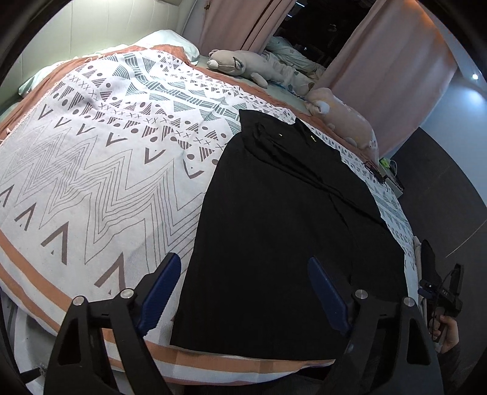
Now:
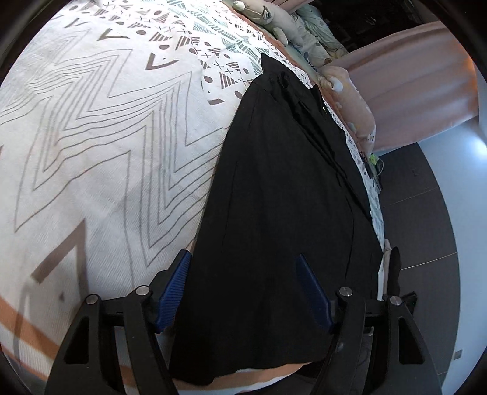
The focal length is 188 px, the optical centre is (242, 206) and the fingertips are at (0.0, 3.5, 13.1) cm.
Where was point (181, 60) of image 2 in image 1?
[166, 149]
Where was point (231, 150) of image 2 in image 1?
[209, 207]
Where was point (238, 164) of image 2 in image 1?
[215, 215]
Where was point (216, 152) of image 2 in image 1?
[199, 210]
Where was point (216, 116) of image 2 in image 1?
[196, 186]
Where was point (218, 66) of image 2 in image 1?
[198, 141]
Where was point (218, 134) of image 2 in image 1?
[199, 198]
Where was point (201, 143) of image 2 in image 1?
[188, 207]
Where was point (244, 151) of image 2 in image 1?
[219, 205]
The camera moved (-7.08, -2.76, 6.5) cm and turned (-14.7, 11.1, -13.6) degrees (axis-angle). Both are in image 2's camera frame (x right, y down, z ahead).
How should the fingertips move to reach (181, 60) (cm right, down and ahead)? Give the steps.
In image 1: (166, 149)
Lens distortion: too large to triangulate
Estimated depth ~ 15.2 cm
Right of the camera ~ -6.7 cm
Down from the camera ~ -16.1 cm
From the fingertips = (right, down, depth) - fingertips = (-6.7, -16.1, 15.2) - (0.0, 3.5, 13.1) = (-6.7, -19.6, 2.1) cm
Between the fingers? no
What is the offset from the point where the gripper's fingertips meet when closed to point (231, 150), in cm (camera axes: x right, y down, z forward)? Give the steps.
In image 1: (209, 207)
Lens distortion: small
With the camera's turn undone = (209, 207) rotated by (14.7, -11.1, 13.6) degrees = (175, 143)
Disparity in x = 175 - 231 = -56 px
Pixels from centre = 175 - 242 = -67 px
Depth = (focal length * move right - pixels from centre * move ahead) / disparity = (188 * (-7.08) - (-67) * 6.5) / (-56) = (-1331.04 - (-435.5)) / (-56) = -895.54 / (-56) = 16.0 cm
Right of the camera = (x - centre x) * depth / focal length = (231 - 242) * 16.0 / 188 = -0.9 cm
Down from the camera = (y - centre y) * depth / focal length = (150 - 206) * 16.0 / 188 = -4.8 cm
From the fingertips = (right, down, depth) - fingertips = (-0.9, -4.8, 16.0) - (0.0, 3.5, 13.1) = (-0.9, -8.3, 2.9) cm
Between the fingers? no
